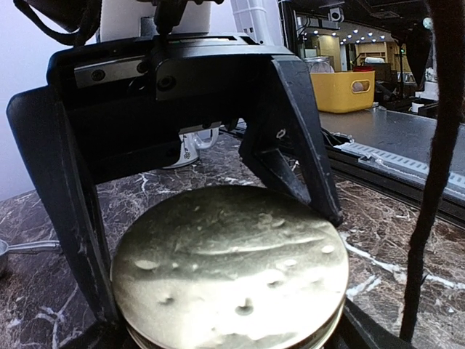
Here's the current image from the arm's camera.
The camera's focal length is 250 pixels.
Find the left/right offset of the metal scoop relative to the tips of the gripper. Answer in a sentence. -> Measured sideways from the fingers, the position of the metal scoop is 219 mm to the left.
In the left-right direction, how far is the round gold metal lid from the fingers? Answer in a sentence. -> The TCP must translate sideways to align with the round gold metal lid, by 1 mm to the left.
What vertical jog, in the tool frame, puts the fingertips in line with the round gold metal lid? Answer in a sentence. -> Looking through the wrist camera, the vertical separation between the gripper's forward line and the round gold metal lid is 33 mm up.
